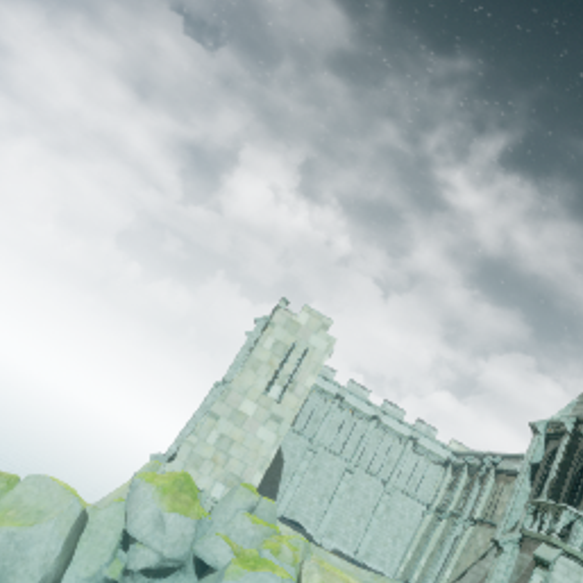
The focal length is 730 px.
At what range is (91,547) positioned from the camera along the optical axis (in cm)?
4596

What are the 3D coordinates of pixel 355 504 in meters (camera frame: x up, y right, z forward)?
(-17.12, 6.13, 63.42)

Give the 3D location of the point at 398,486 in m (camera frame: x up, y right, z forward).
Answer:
(-16.11, 9.86, 64.16)

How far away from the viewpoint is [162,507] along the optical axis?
45689 mm

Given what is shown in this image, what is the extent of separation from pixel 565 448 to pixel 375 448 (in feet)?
96.7

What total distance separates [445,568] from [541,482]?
1785 centimetres

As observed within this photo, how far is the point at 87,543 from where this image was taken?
46073 millimetres

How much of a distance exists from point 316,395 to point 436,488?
43.4 feet

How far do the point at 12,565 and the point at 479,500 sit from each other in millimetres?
30445

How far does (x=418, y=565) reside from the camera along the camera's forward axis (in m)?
59.0

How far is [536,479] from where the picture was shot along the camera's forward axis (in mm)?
38894

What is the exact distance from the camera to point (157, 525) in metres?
45.5

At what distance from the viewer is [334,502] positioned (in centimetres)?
6269

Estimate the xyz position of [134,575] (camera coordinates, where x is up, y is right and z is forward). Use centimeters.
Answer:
(-1513, -781, 4537)

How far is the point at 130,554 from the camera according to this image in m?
45.6

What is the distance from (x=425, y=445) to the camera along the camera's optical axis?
65020mm
